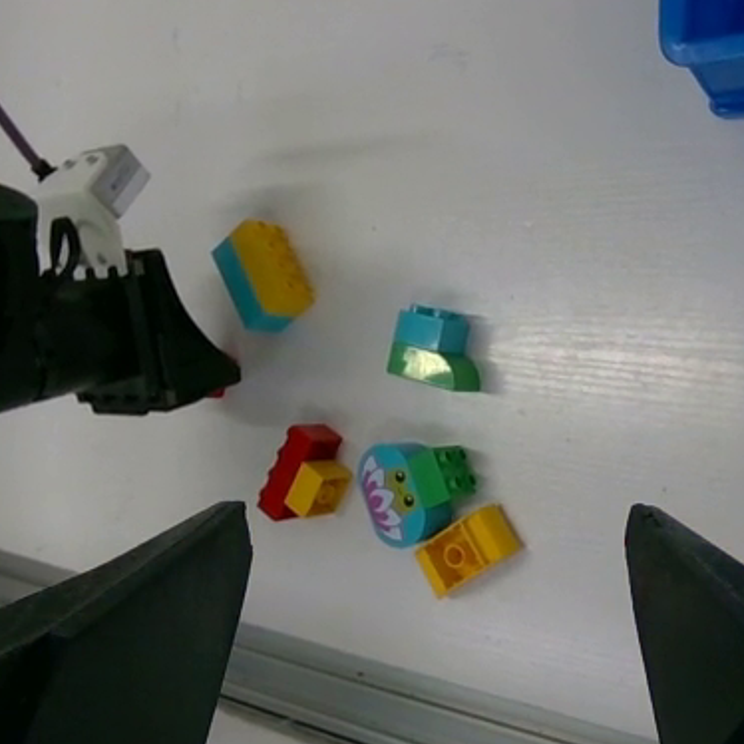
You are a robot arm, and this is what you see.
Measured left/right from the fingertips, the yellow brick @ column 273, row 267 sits 12 cm left.
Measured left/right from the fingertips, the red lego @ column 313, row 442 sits 9 cm left.
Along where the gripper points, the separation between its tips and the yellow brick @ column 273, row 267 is 32 cm.
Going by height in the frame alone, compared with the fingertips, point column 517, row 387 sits higher.
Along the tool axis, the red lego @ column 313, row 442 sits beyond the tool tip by 23 cm.
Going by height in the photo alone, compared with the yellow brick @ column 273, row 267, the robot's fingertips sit lower.
